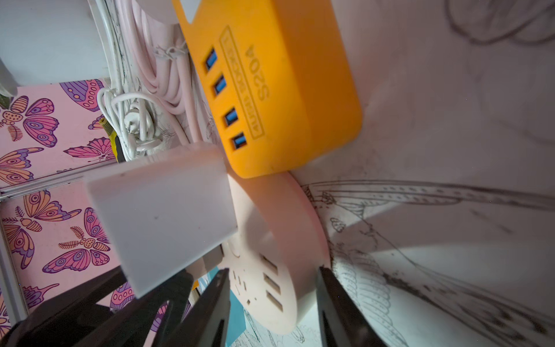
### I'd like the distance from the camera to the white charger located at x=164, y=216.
Approximately 7.6 cm

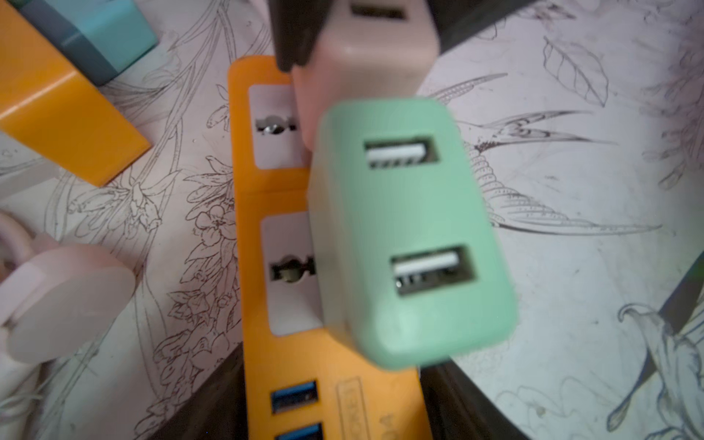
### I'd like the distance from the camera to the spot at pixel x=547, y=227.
Approximately 12.7 cm

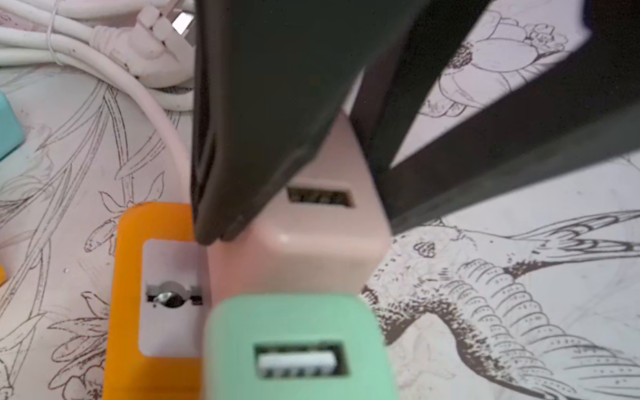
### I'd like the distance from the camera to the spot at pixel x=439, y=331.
Approximately 15.7 cm

